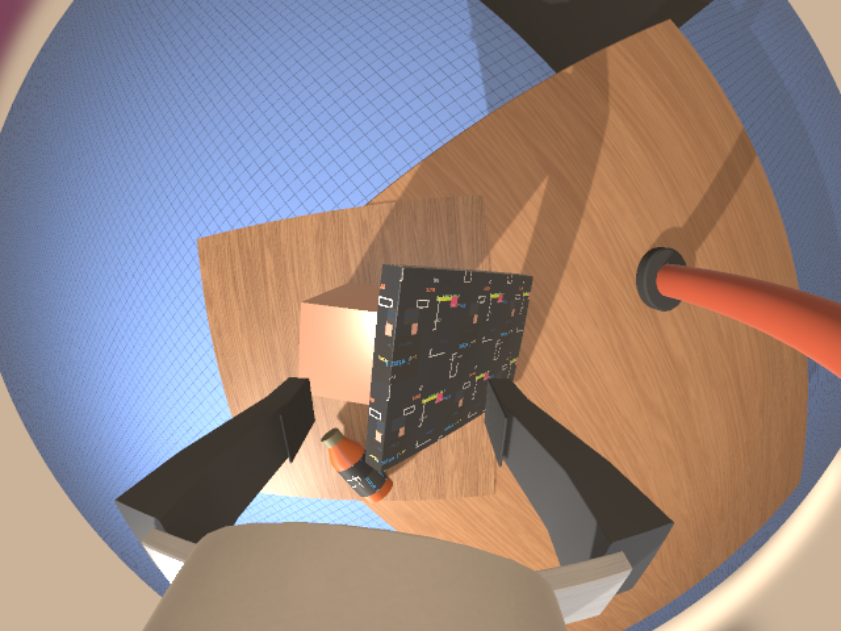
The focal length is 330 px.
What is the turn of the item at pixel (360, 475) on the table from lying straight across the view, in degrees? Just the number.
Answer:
57
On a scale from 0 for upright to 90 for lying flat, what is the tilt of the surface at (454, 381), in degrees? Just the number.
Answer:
38
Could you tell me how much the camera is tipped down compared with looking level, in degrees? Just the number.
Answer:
79
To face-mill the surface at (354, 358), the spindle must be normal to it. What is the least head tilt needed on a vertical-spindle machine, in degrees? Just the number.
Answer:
0
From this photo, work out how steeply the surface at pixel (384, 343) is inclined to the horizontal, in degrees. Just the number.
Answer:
38
